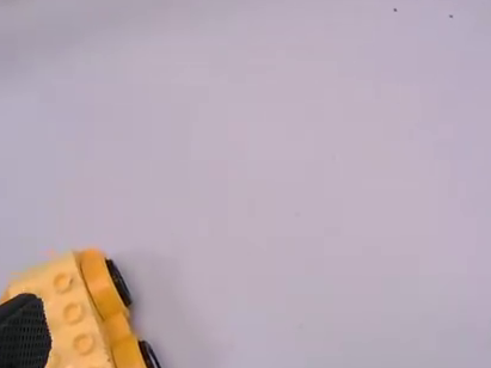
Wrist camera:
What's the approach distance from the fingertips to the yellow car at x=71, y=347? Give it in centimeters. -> 7.2 centimeters
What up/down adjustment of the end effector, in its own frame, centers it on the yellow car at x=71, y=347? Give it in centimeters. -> 9.3 centimeters down
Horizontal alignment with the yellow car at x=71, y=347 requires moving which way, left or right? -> left
